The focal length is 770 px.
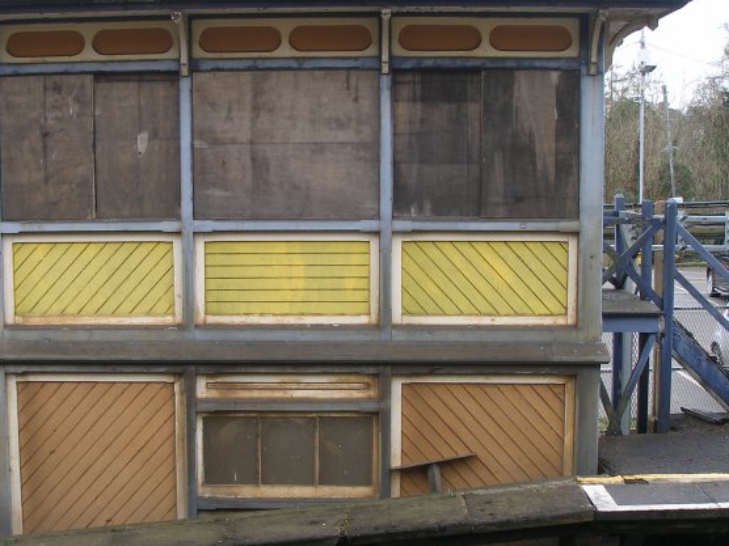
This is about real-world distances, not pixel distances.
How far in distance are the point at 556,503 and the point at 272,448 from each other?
2234 mm

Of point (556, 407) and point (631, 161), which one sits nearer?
point (556, 407)

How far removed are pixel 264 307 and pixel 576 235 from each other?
2507 mm

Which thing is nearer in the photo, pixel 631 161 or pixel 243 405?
pixel 243 405

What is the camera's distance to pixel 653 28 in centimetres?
611

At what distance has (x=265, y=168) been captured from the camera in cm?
605

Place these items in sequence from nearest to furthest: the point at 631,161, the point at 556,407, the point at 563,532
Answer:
the point at 563,532 < the point at 556,407 < the point at 631,161

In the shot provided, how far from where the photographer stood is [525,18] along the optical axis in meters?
5.98

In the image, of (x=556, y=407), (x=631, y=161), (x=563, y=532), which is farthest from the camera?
(x=631, y=161)

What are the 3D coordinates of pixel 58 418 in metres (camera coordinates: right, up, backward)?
(-2.50, -1.19, -6.17)

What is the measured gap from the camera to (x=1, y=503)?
6.20 m

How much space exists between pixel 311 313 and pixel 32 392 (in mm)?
2383

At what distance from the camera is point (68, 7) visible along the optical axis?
18.2ft

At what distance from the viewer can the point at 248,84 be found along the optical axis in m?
6.01

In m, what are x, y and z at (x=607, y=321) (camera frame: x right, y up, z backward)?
(2.14, -0.43, -7.01)

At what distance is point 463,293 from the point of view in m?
6.15

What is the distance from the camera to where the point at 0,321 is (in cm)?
608

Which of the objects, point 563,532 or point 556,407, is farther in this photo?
point 556,407

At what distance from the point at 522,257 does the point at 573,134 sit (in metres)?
1.03

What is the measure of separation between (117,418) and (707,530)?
4.38 meters

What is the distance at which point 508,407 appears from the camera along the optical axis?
6249 mm

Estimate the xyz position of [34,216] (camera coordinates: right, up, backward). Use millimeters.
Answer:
(-2650, 453, -6039)

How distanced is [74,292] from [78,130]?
1.30 m
